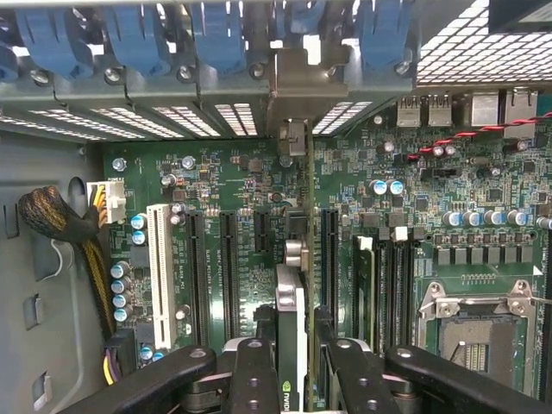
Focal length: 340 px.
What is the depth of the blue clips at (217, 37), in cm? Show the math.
Real span ≈ 1.1 cm
Endpoints: (195, 41), (240, 34)
Apparent span = √((240 - 195)² + (41 - 34)²) = 46 px
Distance = focal length × real span / apparent span = 340 × 1.1 / 46 = 8.1 cm
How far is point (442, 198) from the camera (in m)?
0.208
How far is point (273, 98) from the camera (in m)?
0.097
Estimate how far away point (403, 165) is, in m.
0.206
